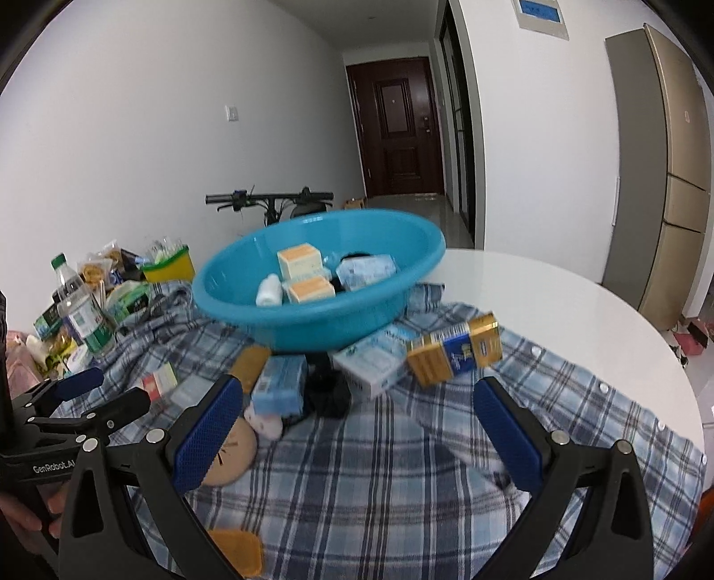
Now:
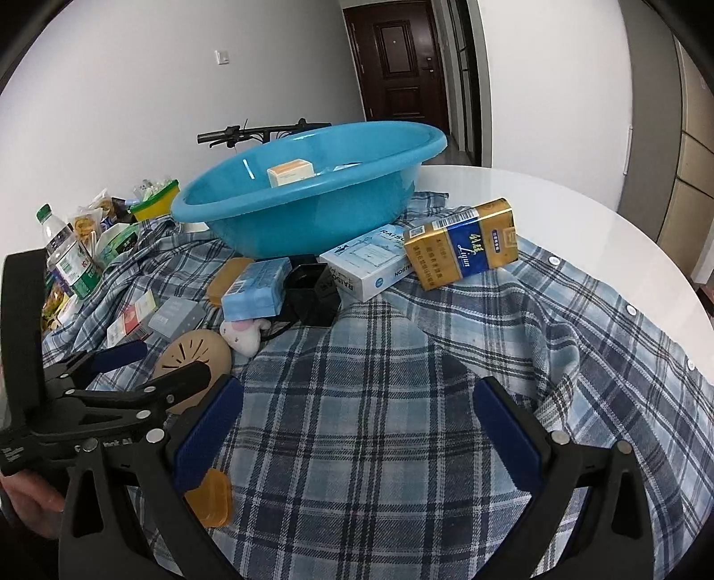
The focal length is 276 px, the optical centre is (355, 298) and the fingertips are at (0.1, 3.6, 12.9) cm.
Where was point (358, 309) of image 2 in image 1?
[366, 407]
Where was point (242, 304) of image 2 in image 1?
[271, 402]
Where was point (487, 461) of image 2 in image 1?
[468, 523]
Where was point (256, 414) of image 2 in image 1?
[284, 490]
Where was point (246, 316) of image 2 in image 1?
[273, 412]
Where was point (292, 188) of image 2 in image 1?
[309, 308]
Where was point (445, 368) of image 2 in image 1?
[437, 455]
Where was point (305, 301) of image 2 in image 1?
[321, 398]
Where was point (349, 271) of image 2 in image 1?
[359, 375]
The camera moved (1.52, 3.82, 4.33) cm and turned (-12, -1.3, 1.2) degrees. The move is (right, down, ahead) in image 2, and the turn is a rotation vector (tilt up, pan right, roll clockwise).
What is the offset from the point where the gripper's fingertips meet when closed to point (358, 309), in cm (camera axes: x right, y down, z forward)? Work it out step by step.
In image 1: (366, 407)
Lens distortion: too large to triangulate
Depth ≈ 21.1 cm
Right of the camera = (x - centre x) · depth / focal length = (358 - 355) · 21.1 / 276 = 0.2 cm
Down from the camera = (y - centre y) · depth / focal length = (309 - 298) · 21.1 / 276 = 0.8 cm
From the fingertips = (right, down, depth) - fingertips = (0.2, 0.8, 21.1) - (0.1, 3.6, 12.9) = (0.1, -2.8, 8.2) cm
If I closed now, would that point be between the fingertips? no
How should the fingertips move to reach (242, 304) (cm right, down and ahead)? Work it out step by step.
In image 1: (271, 402)
Lens distortion: small
With the camera's turn undone = (271, 402) rotated by (12, 1.3, -1.2) degrees = (284, 341)
Parallax in x = 284 - 242 = 42 px
Pixels from centre = 284 - 355 = -71 px
Depth = (focal length · move right - pixels from centre · move ahead) / parallax = (276 · 1.52 - (-71) · 4.33) / 42 = (419.52 - (-307.43)) / 42 = 726.95 / 42 = 17.3 cm
Right of the camera ≈ -7.5 cm
Down from the camera ≈ 0.4 cm
From the fingertips = (right, down, depth) - fingertips = (-7.5, 0.4, 17.3) - (0.1, 3.6, 12.9) = (-7.6, -3.2, 4.4) cm
If I closed now, would that point be between the fingertips? no
